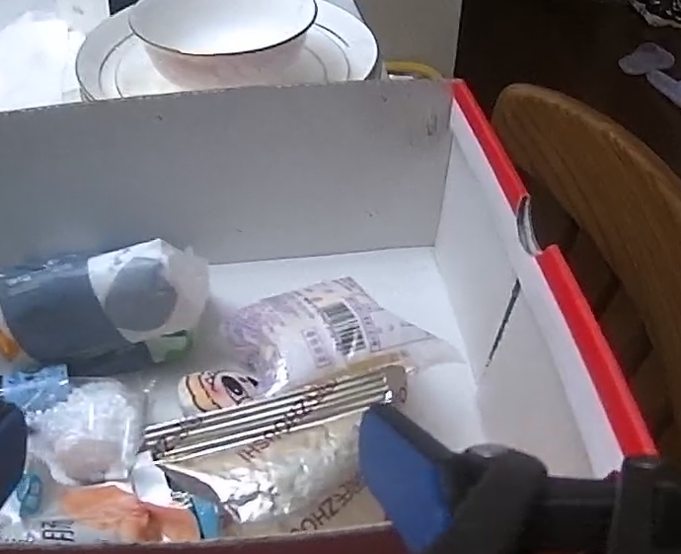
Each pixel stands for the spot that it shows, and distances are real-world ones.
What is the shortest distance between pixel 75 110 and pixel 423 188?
0.18 meters

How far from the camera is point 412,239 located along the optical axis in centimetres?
41.2

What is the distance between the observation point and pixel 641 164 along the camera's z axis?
1.448 ft

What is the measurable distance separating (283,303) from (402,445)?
7.94 inches

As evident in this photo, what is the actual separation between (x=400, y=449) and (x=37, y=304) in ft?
0.74

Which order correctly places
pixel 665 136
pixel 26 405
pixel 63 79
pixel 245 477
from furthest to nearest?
pixel 665 136 → pixel 63 79 → pixel 26 405 → pixel 245 477

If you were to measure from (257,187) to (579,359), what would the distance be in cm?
19.2

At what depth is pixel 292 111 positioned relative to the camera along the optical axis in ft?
1.12

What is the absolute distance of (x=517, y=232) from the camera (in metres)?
0.29

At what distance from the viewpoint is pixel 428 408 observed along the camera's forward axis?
34.7 cm

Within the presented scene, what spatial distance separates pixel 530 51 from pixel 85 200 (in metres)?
2.06

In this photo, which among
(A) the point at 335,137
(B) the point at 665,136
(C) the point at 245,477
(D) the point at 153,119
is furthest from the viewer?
(B) the point at 665,136

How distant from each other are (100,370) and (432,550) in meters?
0.28

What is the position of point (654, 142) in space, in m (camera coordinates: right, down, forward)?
(0.878, -0.350, 1.874)

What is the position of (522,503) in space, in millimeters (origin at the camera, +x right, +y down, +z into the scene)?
(23, 28, 86)

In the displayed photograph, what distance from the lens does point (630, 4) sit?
246.8cm

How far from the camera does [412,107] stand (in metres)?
0.35

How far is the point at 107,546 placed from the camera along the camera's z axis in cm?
17.5

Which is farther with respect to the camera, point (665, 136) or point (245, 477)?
point (665, 136)

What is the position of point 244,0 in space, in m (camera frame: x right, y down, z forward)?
(-0.060, -0.185, 0.466)

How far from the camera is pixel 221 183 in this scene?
0.36 m

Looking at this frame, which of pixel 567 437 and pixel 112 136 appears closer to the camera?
pixel 567 437

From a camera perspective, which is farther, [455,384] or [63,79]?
[63,79]
